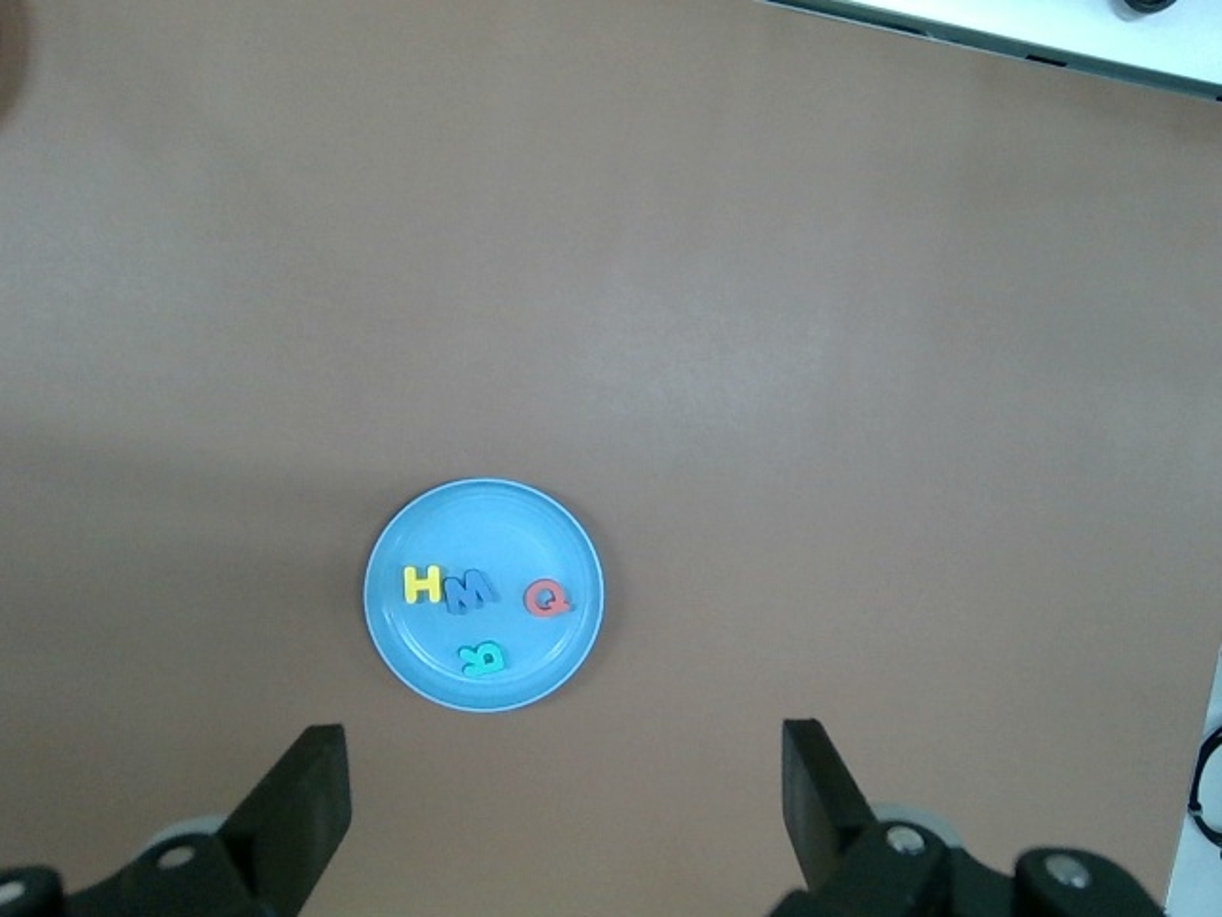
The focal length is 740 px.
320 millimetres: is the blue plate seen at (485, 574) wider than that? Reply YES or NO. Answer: NO.
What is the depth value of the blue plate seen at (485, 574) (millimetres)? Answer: 630
